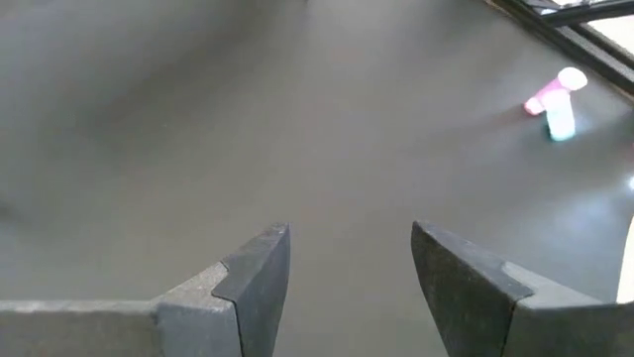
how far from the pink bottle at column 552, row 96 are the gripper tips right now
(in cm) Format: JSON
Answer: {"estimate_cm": 41.7}
